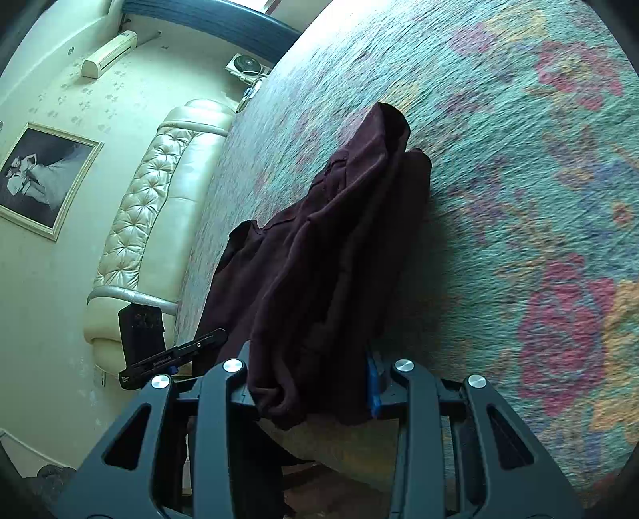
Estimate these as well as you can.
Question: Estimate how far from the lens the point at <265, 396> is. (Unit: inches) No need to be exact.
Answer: 3 in.

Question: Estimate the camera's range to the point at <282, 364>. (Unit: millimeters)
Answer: 90 mm.

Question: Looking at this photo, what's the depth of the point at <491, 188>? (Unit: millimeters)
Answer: 110 mm.

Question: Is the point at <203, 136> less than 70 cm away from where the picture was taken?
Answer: Nope.

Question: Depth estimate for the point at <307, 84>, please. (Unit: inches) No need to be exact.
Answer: 19 in.

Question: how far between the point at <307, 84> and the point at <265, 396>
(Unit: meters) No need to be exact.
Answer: 0.61 m.

